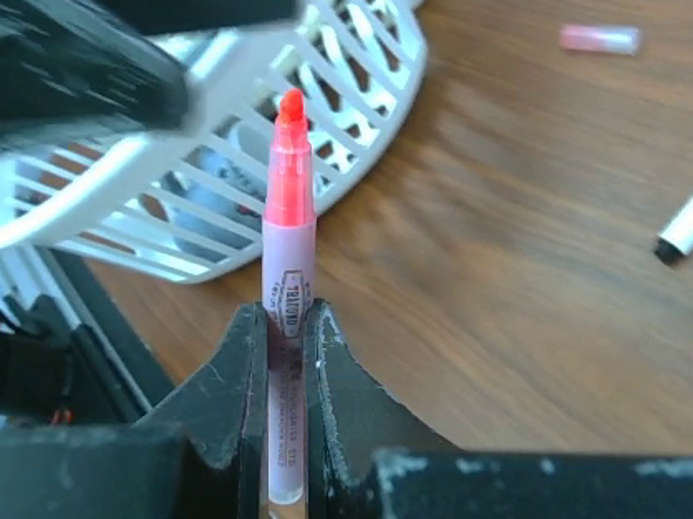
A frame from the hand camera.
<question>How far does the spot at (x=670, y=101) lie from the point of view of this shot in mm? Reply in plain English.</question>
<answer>The spot at (x=670, y=101) sits about 331 mm away.</answer>
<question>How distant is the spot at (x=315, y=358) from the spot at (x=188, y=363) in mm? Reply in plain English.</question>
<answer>374 mm</answer>
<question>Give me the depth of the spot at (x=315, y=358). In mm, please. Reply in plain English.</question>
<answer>Its depth is about 109 mm.</answer>
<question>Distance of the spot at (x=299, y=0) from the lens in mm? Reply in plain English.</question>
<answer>Depth: 166 mm.</answer>
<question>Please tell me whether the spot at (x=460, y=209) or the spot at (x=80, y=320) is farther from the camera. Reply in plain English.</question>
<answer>The spot at (x=80, y=320), I'd say.</answer>
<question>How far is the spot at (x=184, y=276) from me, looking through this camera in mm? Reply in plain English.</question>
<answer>The depth is 439 mm.</answer>
